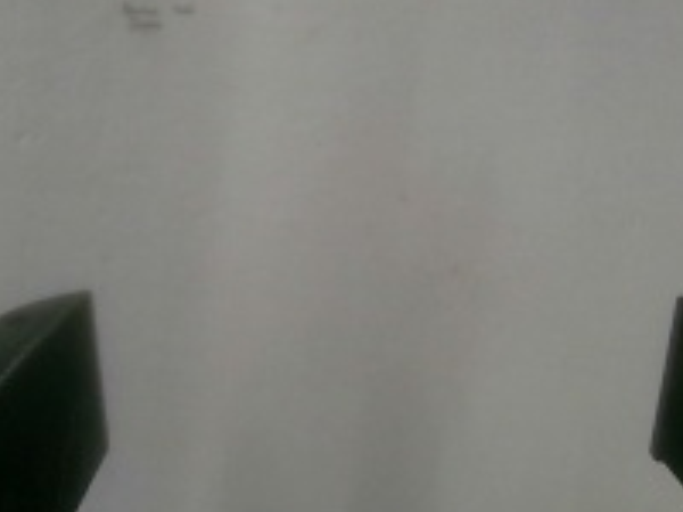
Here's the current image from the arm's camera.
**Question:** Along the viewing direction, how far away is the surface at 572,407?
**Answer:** 173 mm.

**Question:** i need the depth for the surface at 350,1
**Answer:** 173 mm.

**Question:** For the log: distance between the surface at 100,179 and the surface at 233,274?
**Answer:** 37 mm.

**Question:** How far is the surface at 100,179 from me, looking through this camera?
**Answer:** 166 mm.

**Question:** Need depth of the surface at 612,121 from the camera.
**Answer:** 177 mm.

